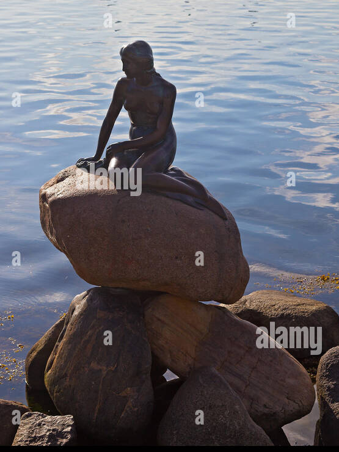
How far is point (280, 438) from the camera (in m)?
9.129
